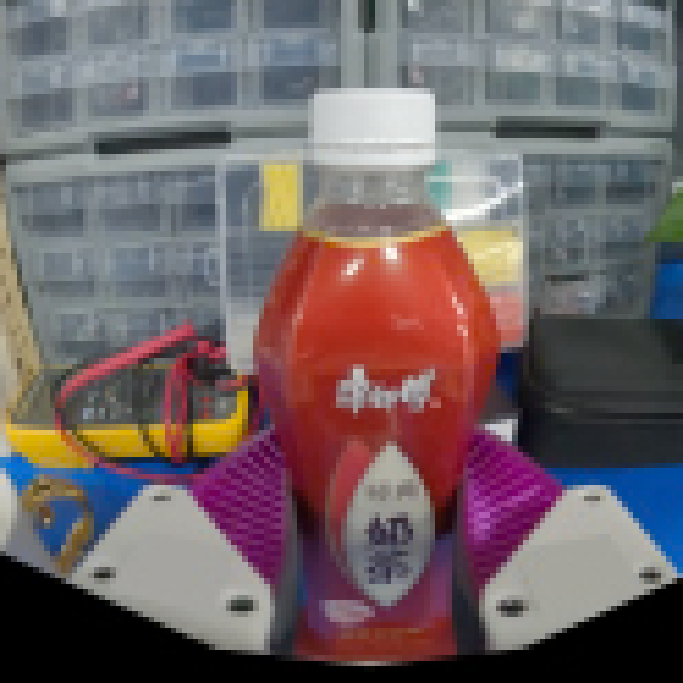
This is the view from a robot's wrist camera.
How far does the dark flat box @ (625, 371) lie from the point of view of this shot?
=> 25 cm
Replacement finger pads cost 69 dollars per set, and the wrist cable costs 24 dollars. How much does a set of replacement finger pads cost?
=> 69 dollars
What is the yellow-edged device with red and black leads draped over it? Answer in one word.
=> Multimeter
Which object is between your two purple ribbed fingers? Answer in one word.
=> Bottle
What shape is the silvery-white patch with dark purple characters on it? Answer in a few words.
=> A pointed oval, like a leaf
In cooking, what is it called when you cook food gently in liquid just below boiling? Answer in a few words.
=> Simmering
